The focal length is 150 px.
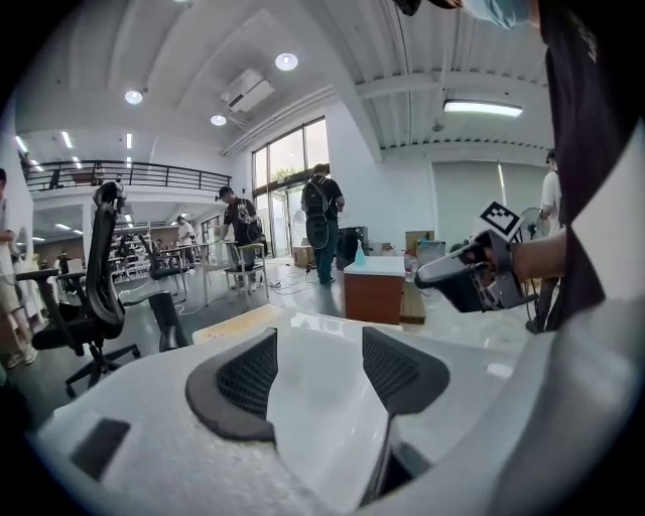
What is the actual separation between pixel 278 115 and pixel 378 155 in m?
3.548

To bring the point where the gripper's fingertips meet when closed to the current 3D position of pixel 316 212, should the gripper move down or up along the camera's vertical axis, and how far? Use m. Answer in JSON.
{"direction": "up", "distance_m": 0.656}

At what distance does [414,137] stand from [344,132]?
1.844 meters

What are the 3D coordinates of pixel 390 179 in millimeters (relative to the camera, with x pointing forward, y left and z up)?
(3180, -1586, 1744)

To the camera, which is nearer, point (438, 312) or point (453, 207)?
point (438, 312)

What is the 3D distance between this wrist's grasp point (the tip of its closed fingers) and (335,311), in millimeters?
1430

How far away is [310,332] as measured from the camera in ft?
1.243

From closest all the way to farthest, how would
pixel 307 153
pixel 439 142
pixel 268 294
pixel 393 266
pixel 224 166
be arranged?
pixel 393 266 < pixel 268 294 < pixel 439 142 < pixel 307 153 < pixel 224 166

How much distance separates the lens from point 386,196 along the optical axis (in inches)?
129.22

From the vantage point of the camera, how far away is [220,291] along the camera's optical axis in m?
2.082

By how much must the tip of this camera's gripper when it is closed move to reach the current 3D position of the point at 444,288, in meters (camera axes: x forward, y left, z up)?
(0.091, -0.186, -0.001)

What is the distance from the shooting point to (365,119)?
5.754 ft

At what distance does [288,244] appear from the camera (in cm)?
525.1

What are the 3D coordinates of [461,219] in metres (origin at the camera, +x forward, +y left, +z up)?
(2.696, -3.126, 0.797)

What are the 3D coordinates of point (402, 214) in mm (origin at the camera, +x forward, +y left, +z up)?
(3187, -1827, 922)

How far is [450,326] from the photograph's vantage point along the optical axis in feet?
4.245

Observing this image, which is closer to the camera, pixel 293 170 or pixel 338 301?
pixel 338 301

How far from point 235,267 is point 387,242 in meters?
3.121

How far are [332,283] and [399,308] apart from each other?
1.445 metres

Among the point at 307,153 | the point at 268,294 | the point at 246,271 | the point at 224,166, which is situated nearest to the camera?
the point at 246,271

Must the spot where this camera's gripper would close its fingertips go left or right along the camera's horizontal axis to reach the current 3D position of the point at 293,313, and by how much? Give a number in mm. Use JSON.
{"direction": "left", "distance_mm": 91}

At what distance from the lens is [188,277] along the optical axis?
9.658 feet

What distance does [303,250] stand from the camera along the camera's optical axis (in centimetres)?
370.5

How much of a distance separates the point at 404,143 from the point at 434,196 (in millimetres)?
1385

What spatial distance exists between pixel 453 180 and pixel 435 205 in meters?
0.764

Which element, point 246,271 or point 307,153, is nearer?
point 246,271

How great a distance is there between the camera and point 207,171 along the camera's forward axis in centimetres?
465.0
